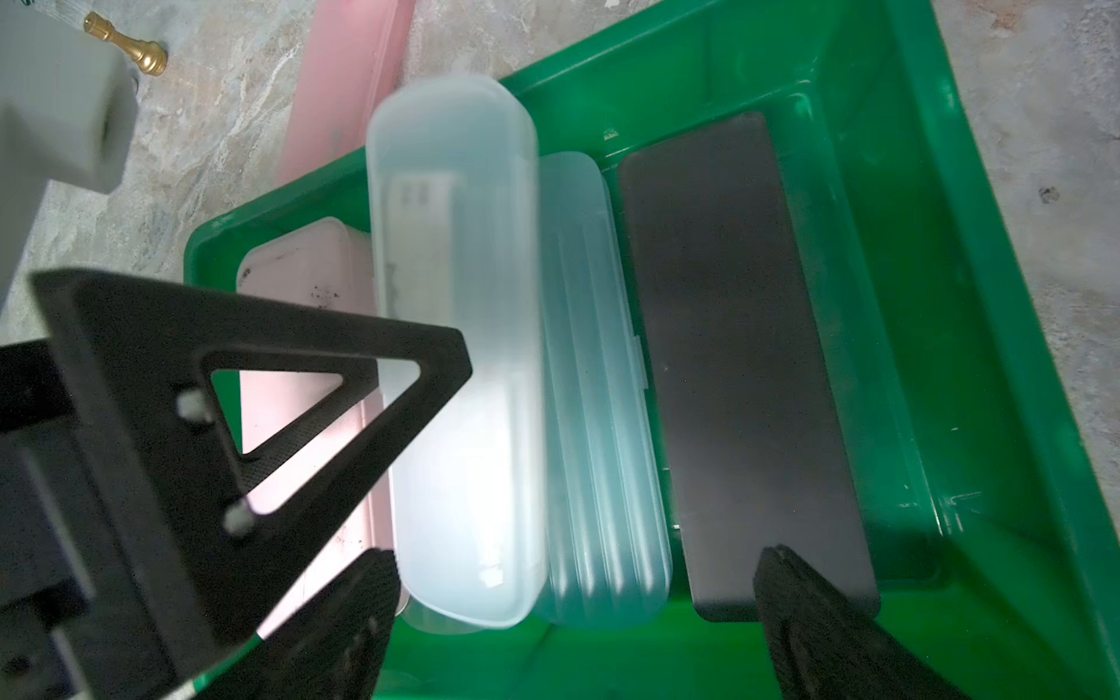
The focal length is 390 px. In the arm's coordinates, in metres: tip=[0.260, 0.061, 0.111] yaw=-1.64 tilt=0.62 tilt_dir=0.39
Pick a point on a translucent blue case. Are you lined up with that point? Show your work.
Translucent blue case: pixel (599, 393)
Where the gripper would land if it went straight down: (623, 484)
Error right in the image: about -0.011 m
Error up in the image: about 0.038 m
Image right, in the arm's axes = (cos(yaw), sin(yaw)) = (cos(-1.64), sin(-1.64)) = (-0.069, -0.998)
Image up, in the arm's axes = (-sin(yaw), cos(yaw)) = (0.998, -0.069)
Move = error right * image right + error up * image up = -0.011 * (-0.069, -0.998) + 0.038 * (0.998, -0.069) = (0.039, 0.008) m
Goal = tip + move = (0.260, 0.061) + (0.039, 0.008) = (0.299, 0.069) m
Distance to move = sqrt(0.039^2 + 0.008^2) = 0.040 m
Lined up (within 0.02 m)? 0.040 >= 0.02, so no
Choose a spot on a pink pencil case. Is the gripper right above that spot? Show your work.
Pink pencil case: pixel (297, 266)
Where the gripper would land if it went straight down: (623, 484)
Error right in the image: about -0.171 m
Error up in the image: about 0.100 m
Image right, in the arm's axes = (cos(yaw), sin(yaw)) = (cos(-1.64), sin(-1.64)) = (-0.069, -0.998)
Image up, in the arm's axes = (-sin(yaw), cos(yaw)) = (0.998, -0.069)
Move = error right * image right + error up * image up = -0.171 * (-0.069, -0.998) + 0.100 * (0.998, -0.069) = (0.112, 0.164) m
Goal = tip + move = (0.260, 0.061) + (0.112, 0.164) = (0.372, 0.225) m
Distance to move = sqrt(0.112^2 + 0.164^2) = 0.199 m
Lined up (within 0.02 m)? 0.199 >= 0.02, so no
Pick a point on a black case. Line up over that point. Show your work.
Black case: pixel (740, 364)
Where the gripper would land if it went straight down: (623, 484)
Error right in the image: about 0.050 m
Error up in the image: about 0.050 m
Image right, in the arm's axes = (cos(yaw), sin(yaw)) = (cos(-1.64), sin(-1.64)) = (-0.069, -0.998)
Image up, in the arm's axes = (-sin(yaw), cos(yaw)) = (0.998, -0.069)
Move = error right * image right + error up * image up = 0.050 * (-0.069, -0.998) + 0.050 * (0.998, -0.069) = (0.046, -0.053) m
Goal = tip + move = (0.260, 0.061) + (0.046, -0.053) = (0.306, 0.008) m
Distance to move = sqrt(0.046^2 + (-0.053)^2) = 0.070 m
Lined up before moving (within 0.02 m)? 0.070 >= 0.02, so no
